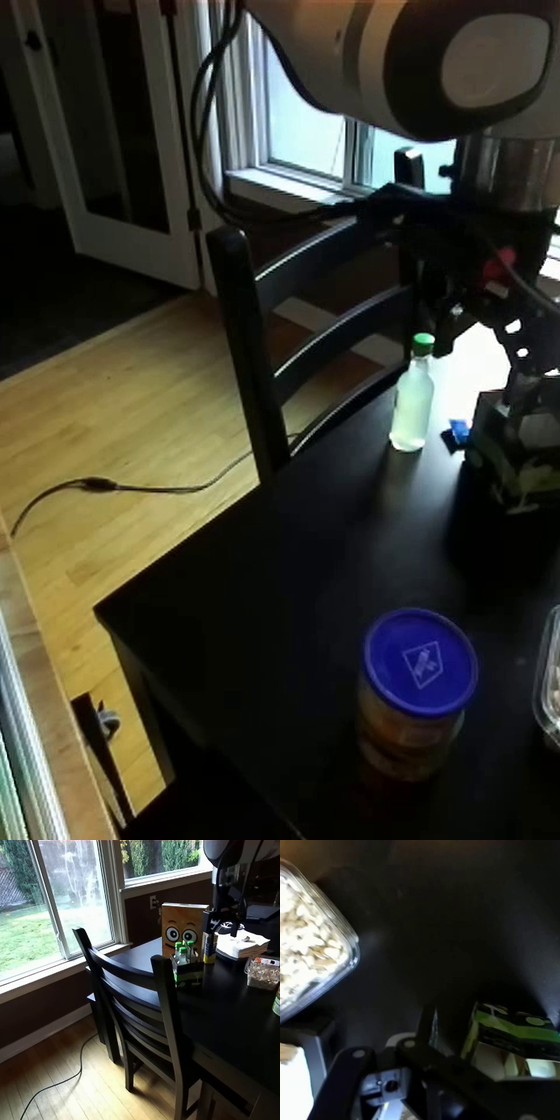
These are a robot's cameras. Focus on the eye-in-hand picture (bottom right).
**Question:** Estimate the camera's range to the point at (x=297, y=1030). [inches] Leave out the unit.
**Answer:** 16.8

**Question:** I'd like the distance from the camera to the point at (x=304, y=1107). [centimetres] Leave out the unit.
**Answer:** 46.5

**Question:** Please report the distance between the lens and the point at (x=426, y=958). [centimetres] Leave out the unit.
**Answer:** 39.7

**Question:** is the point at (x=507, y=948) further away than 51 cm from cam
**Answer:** no

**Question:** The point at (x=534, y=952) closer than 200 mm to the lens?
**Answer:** no

